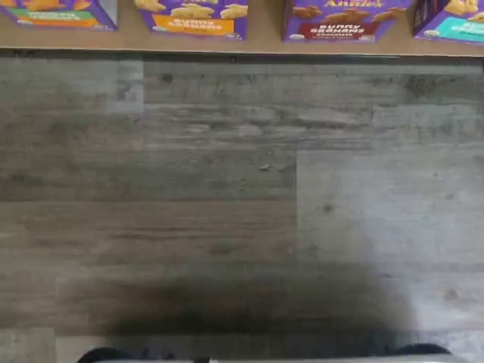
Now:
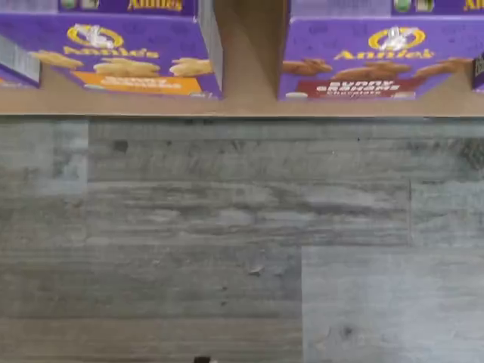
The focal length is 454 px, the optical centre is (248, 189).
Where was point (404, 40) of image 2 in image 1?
out of view
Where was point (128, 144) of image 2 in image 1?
[173, 77]
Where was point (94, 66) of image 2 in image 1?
[172, 10]
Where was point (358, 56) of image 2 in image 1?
[339, 4]
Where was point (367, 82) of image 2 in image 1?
[344, 26]
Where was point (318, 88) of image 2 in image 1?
[311, 30]
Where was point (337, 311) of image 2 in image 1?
[321, 195]
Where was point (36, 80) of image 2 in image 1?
[115, 24]
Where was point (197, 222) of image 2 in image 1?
[223, 133]
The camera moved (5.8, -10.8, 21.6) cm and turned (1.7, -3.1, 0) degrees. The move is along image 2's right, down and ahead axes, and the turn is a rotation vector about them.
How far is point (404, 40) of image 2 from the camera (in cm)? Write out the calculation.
In image 1: out of view, so can't triangulate
Estimated depth ≈ 29.1 cm
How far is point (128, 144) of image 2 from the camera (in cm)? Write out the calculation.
In image 1: (173, 77)
Lens distortion: small
Corrected for the turn = (173, 77) rotated by (-1.7, 3.1, 0) degrees = (198, 92)
Disparity in x = 198 - 128 = 70 px
Pixels from centre = 198 - 248 = -50 px
Depth = (focal length × move right - pixels from centre × move ahead) / disparity = (454 × 5.8 - (-50) × 21.6) / 70 = (2633.2 - (-1080)) / 70 = 3713.2 / 70 = 53.0 cm
